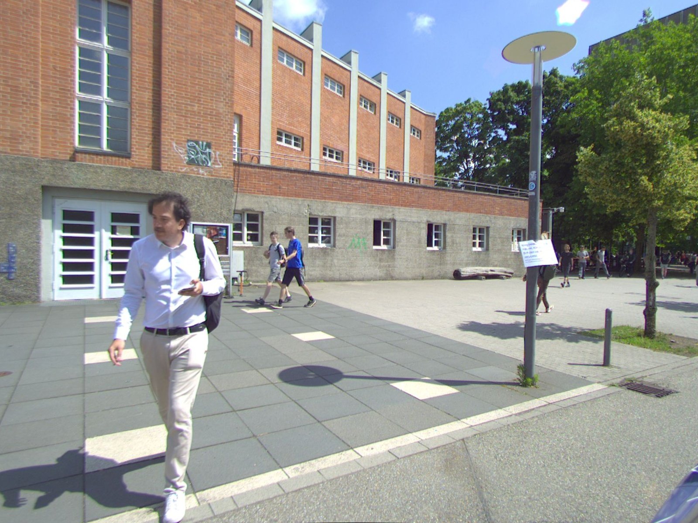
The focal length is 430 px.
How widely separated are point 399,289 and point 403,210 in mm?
5081

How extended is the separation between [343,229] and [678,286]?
52.8ft

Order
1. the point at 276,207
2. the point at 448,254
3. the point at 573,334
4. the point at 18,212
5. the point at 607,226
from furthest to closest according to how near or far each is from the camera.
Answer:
the point at 607,226, the point at 448,254, the point at 276,207, the point at 18,212, the point at 573,334

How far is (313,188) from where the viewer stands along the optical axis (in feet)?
53.5

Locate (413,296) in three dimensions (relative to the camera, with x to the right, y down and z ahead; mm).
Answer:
(1924, 1003, 12826)

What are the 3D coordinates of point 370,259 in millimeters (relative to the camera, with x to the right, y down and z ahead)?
(884, -98, 17752)

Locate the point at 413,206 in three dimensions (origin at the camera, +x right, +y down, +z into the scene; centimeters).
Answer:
(284, -233, 1887)

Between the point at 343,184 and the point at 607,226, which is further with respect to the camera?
the point at 607,226

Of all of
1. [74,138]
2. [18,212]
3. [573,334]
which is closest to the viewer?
[573,334]

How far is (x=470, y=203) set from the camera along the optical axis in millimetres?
20693

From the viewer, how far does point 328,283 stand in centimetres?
1604

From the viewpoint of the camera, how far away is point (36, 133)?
957 cm

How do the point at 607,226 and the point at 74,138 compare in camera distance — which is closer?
the point at 74,138

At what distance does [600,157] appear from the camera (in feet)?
27.2

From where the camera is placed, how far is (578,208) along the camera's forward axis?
30654mm

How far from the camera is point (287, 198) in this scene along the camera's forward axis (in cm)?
1576

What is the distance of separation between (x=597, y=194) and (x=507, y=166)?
30.5 m

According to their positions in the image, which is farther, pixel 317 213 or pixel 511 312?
pixel 317 213

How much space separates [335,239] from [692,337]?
11496 millimetres

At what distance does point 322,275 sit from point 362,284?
1.71 meters

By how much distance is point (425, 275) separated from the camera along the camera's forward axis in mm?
19338

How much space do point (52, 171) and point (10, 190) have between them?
871 mm

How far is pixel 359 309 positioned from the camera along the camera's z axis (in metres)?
10.1
